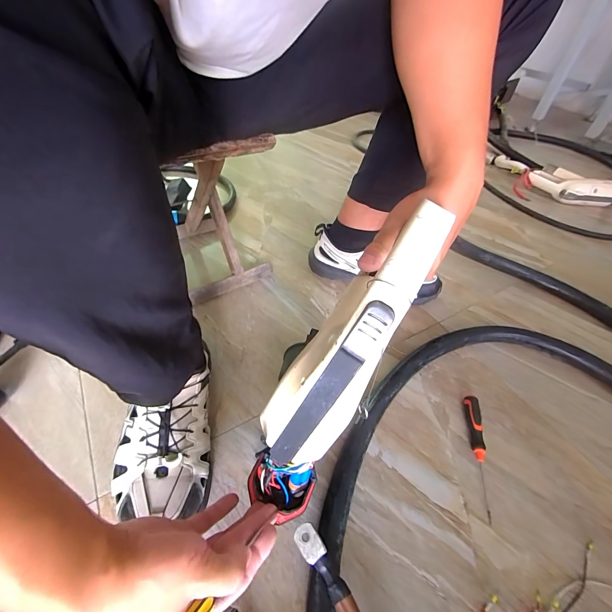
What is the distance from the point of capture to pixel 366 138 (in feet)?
4.33

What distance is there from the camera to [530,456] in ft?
1.46

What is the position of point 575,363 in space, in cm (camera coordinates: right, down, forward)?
(48.9, 10.4, 56.2)

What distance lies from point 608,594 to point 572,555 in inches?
1.56

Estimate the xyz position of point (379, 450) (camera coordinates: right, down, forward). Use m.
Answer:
(0.103, 0.203, 0.435)

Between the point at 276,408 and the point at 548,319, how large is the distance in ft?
2.18

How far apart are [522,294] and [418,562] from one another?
589 millimetres

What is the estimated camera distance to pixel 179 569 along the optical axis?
0.22m

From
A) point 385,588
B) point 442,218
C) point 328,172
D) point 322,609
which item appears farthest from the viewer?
point 328,172

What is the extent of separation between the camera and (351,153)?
119.4 centimetres

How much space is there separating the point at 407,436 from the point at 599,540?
0.24 m

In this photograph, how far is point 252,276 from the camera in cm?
63.7

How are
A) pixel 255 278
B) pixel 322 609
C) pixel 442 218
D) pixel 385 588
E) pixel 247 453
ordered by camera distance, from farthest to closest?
1. pixel 255 278
2. pixel 247 453
3. pixel 385 588
4. pixel 322 609
5. pixel 442 218

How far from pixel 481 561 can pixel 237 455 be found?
0.32 m

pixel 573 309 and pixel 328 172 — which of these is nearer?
pixel 573 309

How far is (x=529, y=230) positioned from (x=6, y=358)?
1.24 meters

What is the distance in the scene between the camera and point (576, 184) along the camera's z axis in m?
1.05

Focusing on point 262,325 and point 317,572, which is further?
point 262,325

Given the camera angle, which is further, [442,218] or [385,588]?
[385,588]

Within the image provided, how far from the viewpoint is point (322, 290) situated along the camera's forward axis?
652mm

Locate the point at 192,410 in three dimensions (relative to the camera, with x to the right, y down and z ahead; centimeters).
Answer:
(-13.6, 12.5, 37.1)

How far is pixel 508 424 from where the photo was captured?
0.48m

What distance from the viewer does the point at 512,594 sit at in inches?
13.32
